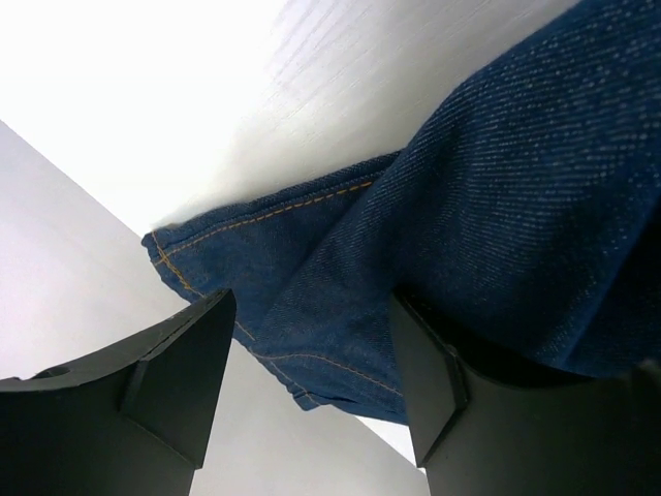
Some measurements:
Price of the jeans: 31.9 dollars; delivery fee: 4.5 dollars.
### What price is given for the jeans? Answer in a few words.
31.9 dollars

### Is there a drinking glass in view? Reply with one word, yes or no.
No

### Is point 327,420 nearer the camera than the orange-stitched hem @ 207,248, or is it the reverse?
Of point 327,420 and the orange-stitched hem @ 207,248, the one in front from the camera's view is the orange-stitched hem @ 207,248.

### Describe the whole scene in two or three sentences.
A piece of dark blue denim with orange stitching lies rumpled on a white surface, with a large fold rising on the right. Two dark gripper fingers reach in from the bottom of the view. The area to the left of the surface is a plain, pale grey.

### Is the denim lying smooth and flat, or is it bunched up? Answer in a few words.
Bunched up in folds

